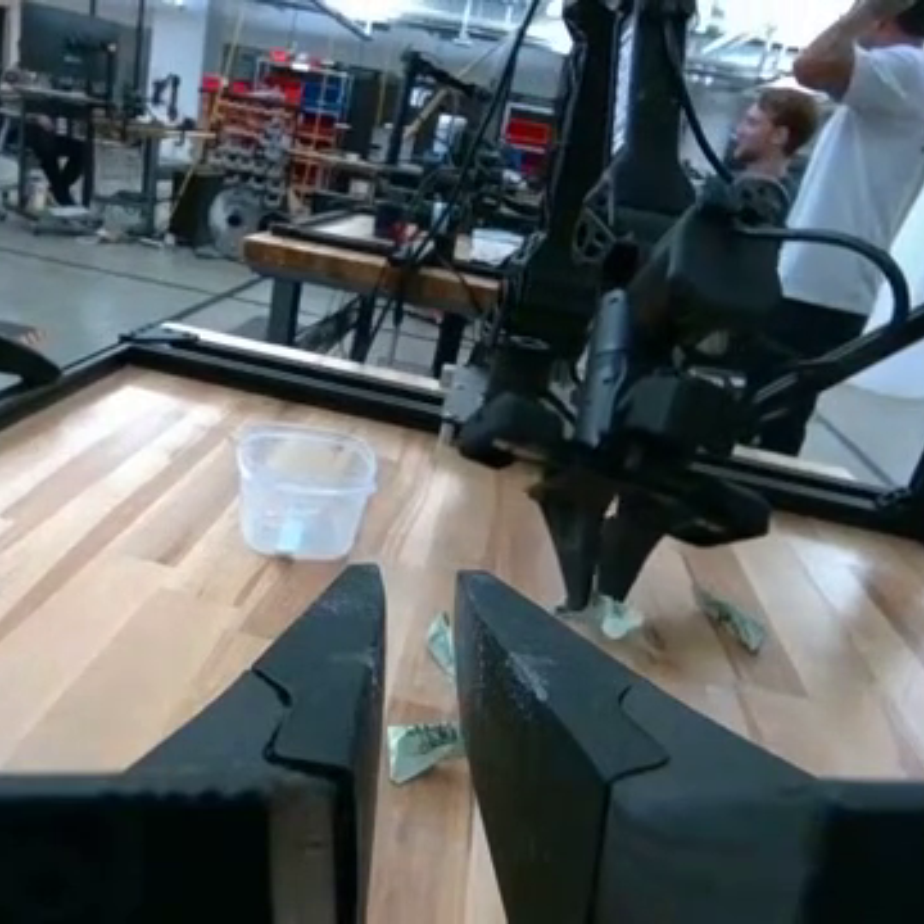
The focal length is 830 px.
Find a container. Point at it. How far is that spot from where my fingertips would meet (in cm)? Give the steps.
Where the fingertips would meet: at (430, 615), depth ≈ 11.0 cm
Container: at (322, 486), depth ≈ 50.2 cm
Forward = object depth − fingertip depth = 50.2 − 11.0 = 39.2 cm
Right of the fingertips ≈ -2.9 cm
Down from the fingertips ≈ -0.9 cm
Total distance = √(forward² + right² + down²) = √(39.2² + (-2.9)² + (-0.9)²) = 39.3 cm
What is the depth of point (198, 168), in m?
4.734
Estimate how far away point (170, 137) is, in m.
4.769
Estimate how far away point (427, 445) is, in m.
0.728
